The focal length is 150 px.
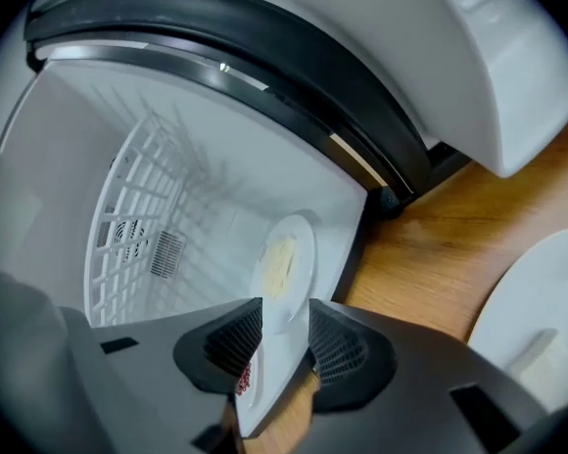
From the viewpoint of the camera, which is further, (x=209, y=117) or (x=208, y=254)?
(x=208, y=254)

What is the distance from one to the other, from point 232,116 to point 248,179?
0.327 feet

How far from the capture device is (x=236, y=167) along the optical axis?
0.16m

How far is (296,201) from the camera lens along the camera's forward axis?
192mm

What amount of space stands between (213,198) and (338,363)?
0.974 feet

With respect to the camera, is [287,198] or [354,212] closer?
[354,212]

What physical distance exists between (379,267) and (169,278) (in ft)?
1.14

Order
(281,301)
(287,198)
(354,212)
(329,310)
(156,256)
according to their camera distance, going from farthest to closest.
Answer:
(156,256), (287,198), (281,301), (354,212), (329,310)

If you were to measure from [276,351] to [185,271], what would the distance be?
0.23 m

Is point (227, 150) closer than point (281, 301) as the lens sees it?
Yes

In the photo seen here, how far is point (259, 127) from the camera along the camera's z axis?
92mm

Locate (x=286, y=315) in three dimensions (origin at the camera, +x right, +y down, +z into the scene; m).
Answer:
(0.003, 0.098, 0.149)

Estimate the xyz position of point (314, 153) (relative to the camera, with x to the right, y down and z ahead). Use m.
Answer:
(0.024, -0.057, 0.107)

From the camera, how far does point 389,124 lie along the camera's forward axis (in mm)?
61

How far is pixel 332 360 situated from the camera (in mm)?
73

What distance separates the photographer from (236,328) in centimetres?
7.6

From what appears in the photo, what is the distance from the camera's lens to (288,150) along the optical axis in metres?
0.11

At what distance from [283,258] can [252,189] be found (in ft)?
0.37

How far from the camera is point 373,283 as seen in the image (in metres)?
0.14

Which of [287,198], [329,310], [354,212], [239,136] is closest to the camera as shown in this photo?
[329,310]

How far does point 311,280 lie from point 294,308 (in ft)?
0.12

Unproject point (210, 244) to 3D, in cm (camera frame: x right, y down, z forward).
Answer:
(-14.4, 3.3, 27.0)

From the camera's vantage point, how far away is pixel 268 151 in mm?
115
